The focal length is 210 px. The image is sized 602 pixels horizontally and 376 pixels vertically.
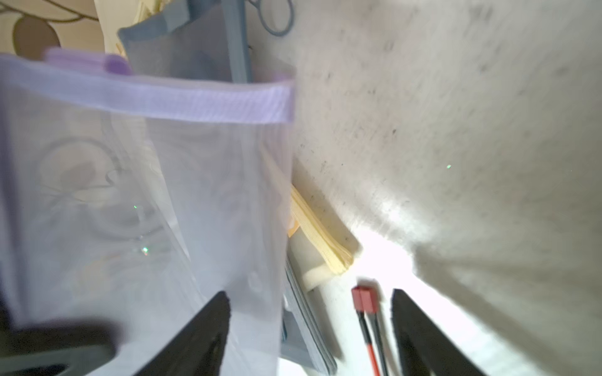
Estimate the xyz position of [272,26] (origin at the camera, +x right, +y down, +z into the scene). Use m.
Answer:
(-0.020, -0.087, 0.125)

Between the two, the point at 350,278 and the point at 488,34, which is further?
the point at 350,278

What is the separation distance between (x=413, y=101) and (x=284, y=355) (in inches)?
7.65

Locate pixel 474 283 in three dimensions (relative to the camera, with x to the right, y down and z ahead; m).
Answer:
(0.073, 0.040, 0.091)

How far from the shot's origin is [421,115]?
90mm

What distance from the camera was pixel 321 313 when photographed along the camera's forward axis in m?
0.150

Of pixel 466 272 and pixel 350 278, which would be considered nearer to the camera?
pixel 466 272

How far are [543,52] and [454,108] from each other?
0.026m

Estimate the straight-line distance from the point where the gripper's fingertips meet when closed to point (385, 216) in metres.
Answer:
0.056

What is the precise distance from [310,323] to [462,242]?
108 millimetres

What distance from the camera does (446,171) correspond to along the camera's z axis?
0.089 metres

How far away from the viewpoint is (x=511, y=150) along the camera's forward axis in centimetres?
7.6

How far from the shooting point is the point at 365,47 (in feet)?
0.320

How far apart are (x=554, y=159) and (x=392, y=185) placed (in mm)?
53

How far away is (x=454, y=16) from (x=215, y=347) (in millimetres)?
149

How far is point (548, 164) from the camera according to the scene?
71mm

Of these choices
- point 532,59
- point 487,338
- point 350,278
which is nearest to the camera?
point 532,59

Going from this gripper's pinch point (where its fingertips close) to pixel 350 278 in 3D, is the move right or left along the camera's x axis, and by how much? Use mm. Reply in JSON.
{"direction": "right", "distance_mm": 27}

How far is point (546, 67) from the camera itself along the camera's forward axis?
0.067 meters

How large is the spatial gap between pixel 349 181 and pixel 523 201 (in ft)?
0.225

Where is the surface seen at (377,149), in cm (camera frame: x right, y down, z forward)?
(3.5, -1.6, 10.4)

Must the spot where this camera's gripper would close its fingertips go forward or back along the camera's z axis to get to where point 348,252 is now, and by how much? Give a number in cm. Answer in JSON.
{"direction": "forward", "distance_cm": 2.9}

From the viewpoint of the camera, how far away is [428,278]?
0.102 m

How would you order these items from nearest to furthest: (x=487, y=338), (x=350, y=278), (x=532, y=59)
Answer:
1. (x=532, y=59)
2. (x=487, y=338)
3. (x=350, y=278)

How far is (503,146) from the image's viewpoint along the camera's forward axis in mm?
77

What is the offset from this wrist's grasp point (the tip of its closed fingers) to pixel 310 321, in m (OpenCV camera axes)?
(0.003, 0.038, 0.051)
